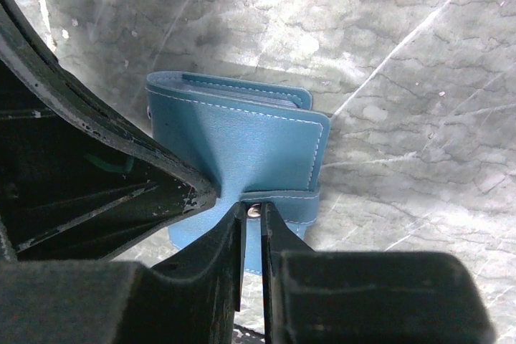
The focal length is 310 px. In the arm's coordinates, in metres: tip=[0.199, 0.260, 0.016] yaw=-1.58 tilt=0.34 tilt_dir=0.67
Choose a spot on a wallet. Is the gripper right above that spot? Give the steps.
Wallet: pixel (239, 127)
Spot straight below the gripper: (264, 184)
Offset right in the picture: about -0.006 m
Offset up in the picture: about 0.042 m
Picture right, in the arm's axes = (cos(yaw), sin(yaw)) = (cos(-1.58), sin(-1.58)) = (-0.009, -1.000)
Picture up, in the arm's axes = (-sin(yaw), cos(yaw)) = (1.000, -0.009)
Move = offset right * picture right + offset up * picture up = -0.006 * (-0.009, -1.000) + 0.042 * (1.000, -0.009) = (0.042, 0.006) m
Target = tip + move = (0.199, 0.260) + (0.042, 0.006) = (0.241, 0.266) m
Distance to move = sqrt(0.042^2 + 0.006^2) = 0.042 m
Lined up (within 0.02 m)? 0.042 >= 0.02, so no
